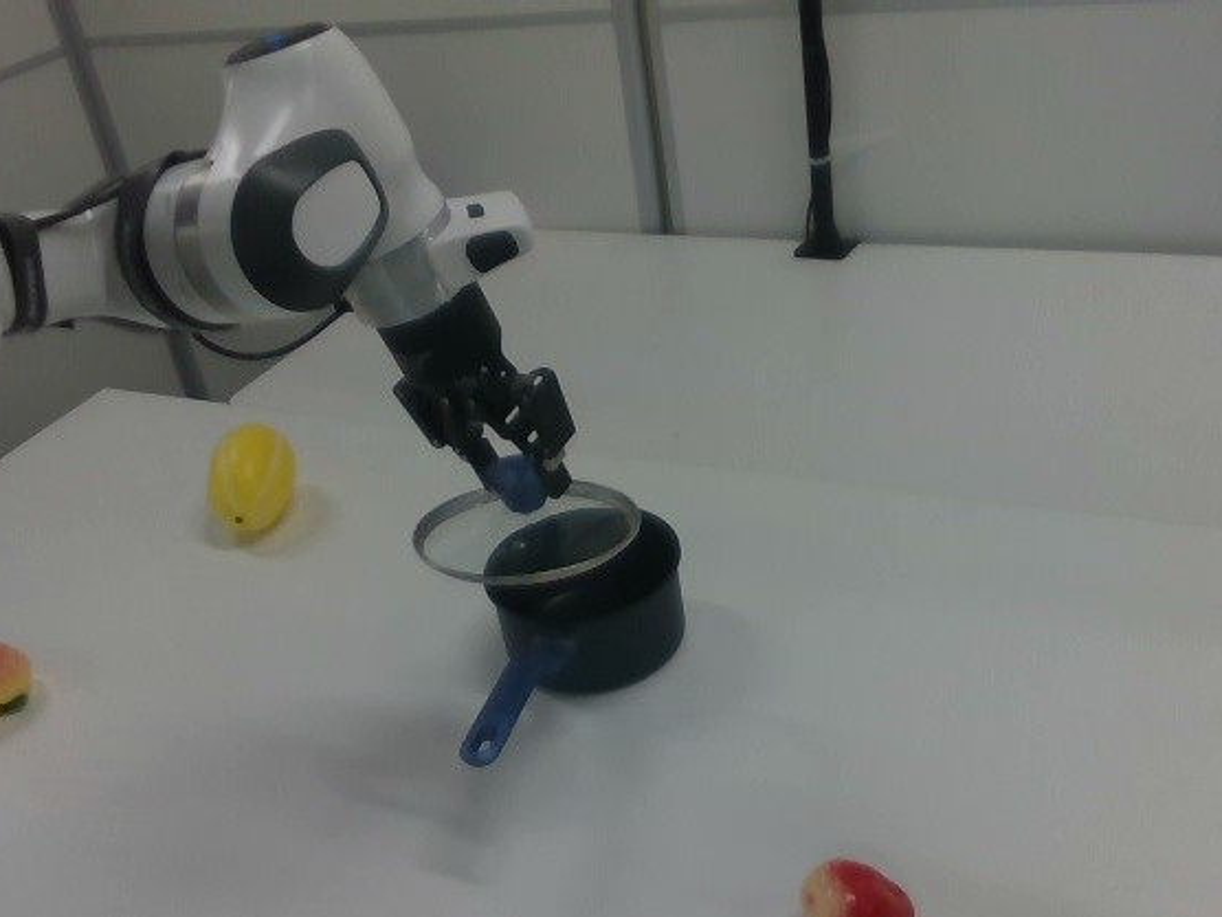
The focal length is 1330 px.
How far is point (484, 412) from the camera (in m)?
0.919
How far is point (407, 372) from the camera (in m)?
0.898
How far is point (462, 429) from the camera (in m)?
0.962
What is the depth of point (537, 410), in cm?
89.6
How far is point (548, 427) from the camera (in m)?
0.907
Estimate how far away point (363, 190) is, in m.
0.770
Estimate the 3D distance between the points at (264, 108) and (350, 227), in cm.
8.0
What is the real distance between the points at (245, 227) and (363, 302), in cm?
13.6
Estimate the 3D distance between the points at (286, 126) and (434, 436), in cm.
28.8
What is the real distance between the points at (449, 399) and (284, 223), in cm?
22.6
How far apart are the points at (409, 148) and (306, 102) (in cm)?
8.0
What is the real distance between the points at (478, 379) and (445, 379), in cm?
2.7
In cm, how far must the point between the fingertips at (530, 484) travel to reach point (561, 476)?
4.5
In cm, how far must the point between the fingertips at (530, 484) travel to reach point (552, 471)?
4.6
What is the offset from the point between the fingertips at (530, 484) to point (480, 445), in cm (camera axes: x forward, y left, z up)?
-0.1, 3.7, 2.9
